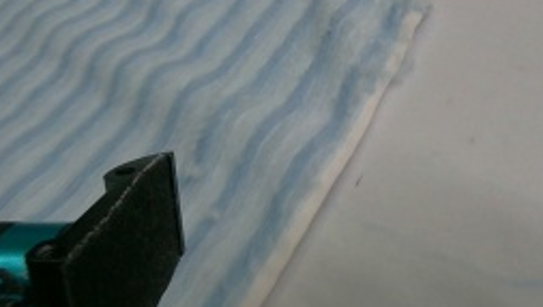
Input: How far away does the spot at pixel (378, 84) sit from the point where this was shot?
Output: Estimated at 0.173 m.
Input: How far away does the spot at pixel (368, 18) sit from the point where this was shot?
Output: Estimated at 0.196 m.
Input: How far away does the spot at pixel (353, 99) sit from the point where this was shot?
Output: Estimated at 0.172 m.
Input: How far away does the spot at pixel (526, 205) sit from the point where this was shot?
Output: Estimated at 0.132 m.
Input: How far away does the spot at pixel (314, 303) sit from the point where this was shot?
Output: Estimated at 0.132 m.
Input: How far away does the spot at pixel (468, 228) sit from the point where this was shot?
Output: Estimated at 0.133 m.
